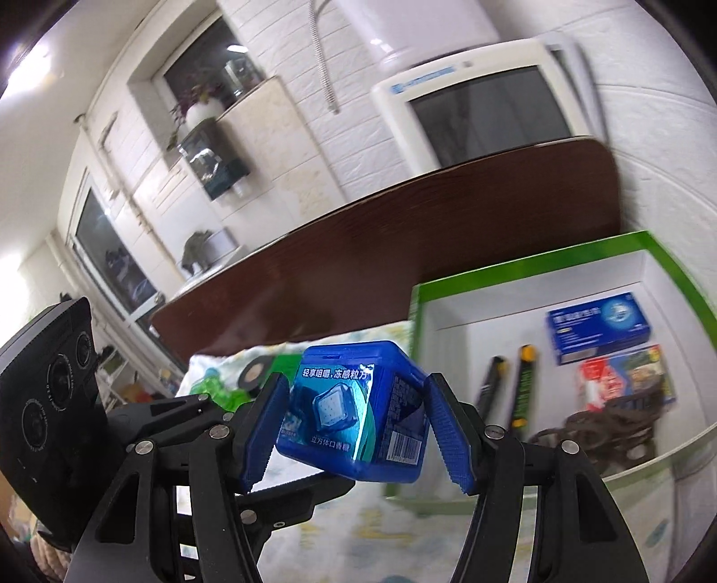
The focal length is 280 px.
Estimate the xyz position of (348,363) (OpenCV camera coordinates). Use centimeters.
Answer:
(-0.3, 2.3, 10.9)

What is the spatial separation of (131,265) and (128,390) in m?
1.09

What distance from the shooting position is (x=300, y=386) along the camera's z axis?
117 mm

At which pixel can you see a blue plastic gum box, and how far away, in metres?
(353, 414), 0.096 metres

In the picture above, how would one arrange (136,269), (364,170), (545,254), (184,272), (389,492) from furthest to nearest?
1. (136,269)
2. (184,272)
3. (364,170)
4. (545,254)
5. (389,492)

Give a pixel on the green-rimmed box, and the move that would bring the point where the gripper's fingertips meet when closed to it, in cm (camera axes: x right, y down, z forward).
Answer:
(529, 265), offset (16.6, -7.6, 9.8)

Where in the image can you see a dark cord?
[604, 425]

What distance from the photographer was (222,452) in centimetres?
6.6

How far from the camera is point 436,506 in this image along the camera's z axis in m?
0.13

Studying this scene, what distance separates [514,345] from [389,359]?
0.651 feet

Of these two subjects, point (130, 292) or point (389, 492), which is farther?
point (130, 292)

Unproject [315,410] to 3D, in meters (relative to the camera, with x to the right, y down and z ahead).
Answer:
(-0.017, 0.043, 0.107)

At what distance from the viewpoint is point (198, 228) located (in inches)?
37.14

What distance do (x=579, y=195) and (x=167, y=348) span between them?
100.22 inches

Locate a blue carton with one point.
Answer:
[598, 327]

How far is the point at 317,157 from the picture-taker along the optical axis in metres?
0.72

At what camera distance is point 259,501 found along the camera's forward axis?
8.3cm

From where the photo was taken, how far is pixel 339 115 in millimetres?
626

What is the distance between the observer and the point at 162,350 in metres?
1.87

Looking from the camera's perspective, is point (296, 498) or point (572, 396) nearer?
point (296, 498)

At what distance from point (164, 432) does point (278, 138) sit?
819 millimetres
